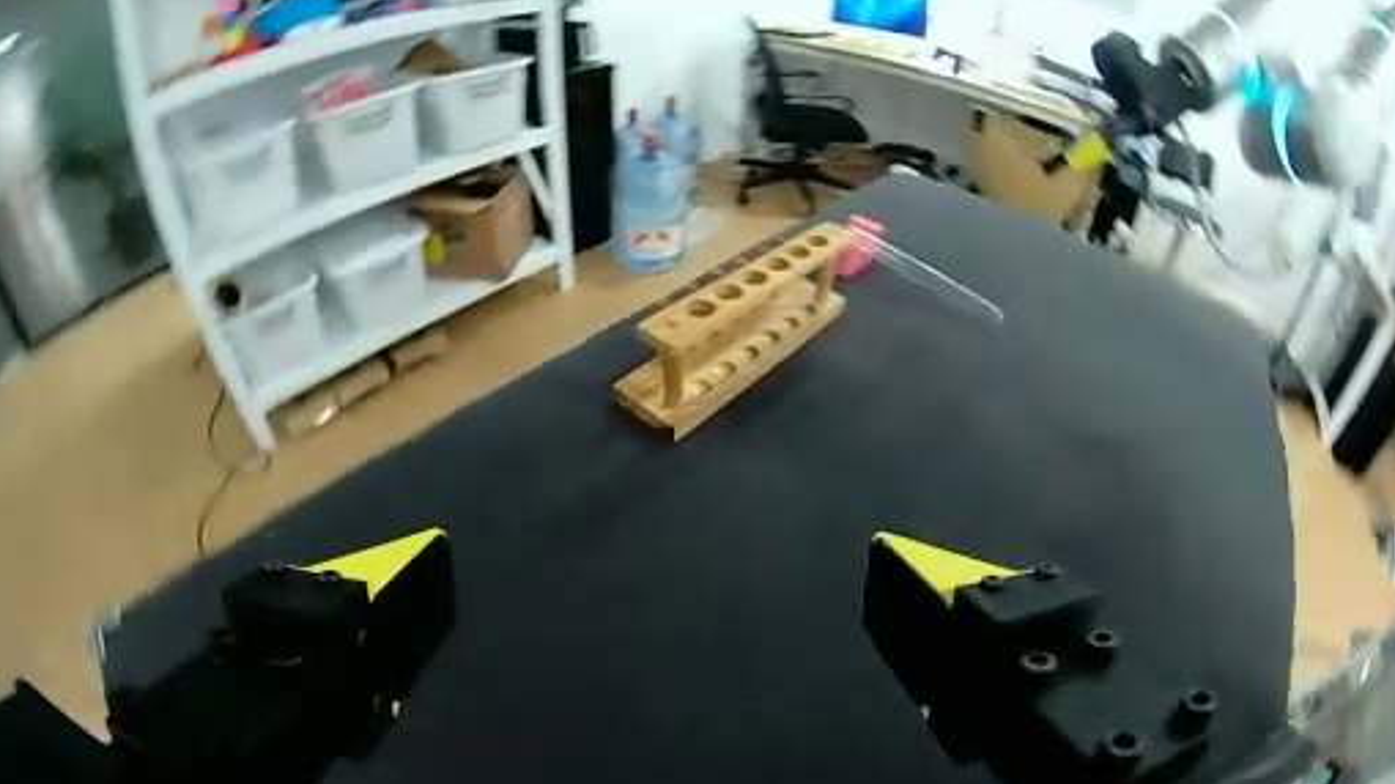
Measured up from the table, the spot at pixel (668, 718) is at 0.0 cm.
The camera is 30.4 cm above the table.
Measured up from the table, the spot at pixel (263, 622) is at 23.4 cm.
